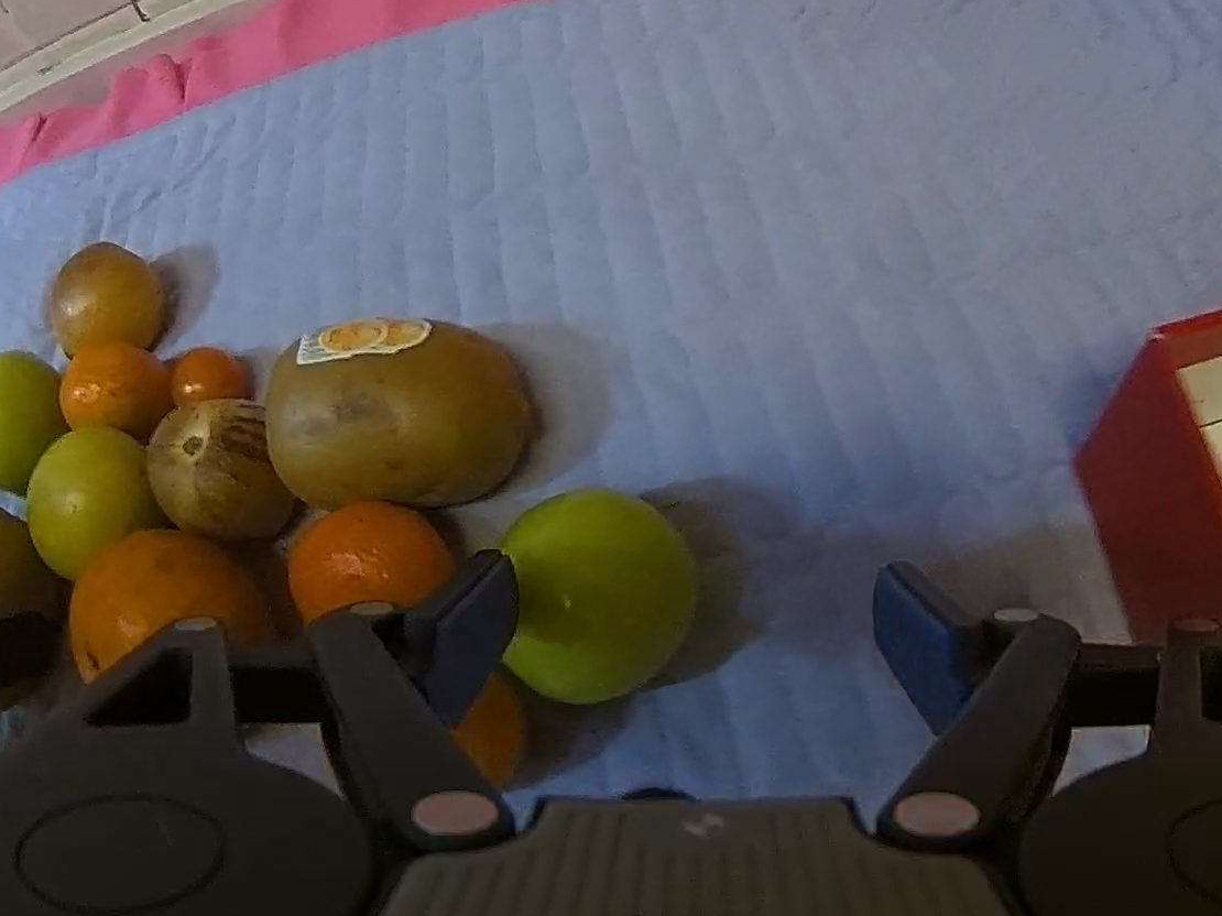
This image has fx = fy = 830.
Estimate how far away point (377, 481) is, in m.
0.19
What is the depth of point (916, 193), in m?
0.26
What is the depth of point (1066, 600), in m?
0.19
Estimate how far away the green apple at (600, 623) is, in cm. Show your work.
Real size ≈ 4.7 cm
Edges: (597, 488), (603, 702)
Size in pixels = sqrt((603 - 597)^2 + (702 - 488)^2) = 214 px
Distance = focal length * real size / size in pixels = 830 * 4.7 / 214 = 18.2 cm
